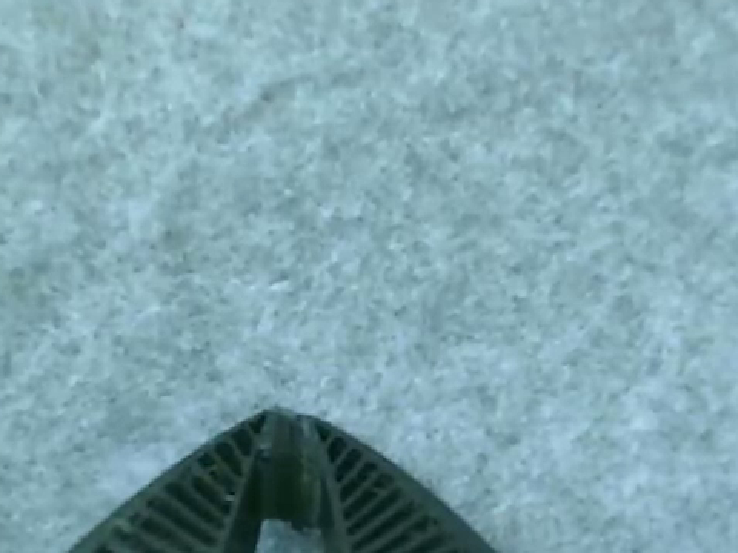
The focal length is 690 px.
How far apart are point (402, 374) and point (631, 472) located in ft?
0.140

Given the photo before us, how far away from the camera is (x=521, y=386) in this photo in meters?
0.121

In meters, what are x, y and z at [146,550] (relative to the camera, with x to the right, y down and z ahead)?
(-0.029, 0.036, 0.089)

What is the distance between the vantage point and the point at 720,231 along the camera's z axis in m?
0.121

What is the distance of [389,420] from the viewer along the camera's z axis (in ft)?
0.395

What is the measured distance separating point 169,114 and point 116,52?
14mm

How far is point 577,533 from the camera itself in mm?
120

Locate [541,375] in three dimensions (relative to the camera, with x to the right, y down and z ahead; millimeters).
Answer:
(30, 17, 121)

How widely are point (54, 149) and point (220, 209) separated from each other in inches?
1.18

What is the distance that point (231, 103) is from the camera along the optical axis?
11.8 centimetres

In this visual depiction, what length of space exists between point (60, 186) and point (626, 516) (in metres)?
0.113

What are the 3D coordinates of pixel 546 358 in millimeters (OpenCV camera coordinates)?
(31, 14, 121)

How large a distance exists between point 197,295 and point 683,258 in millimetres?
83

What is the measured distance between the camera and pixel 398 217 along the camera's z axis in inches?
4.71

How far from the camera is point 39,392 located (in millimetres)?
119

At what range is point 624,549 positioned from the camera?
120mm

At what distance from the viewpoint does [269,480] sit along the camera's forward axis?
0.108 meters
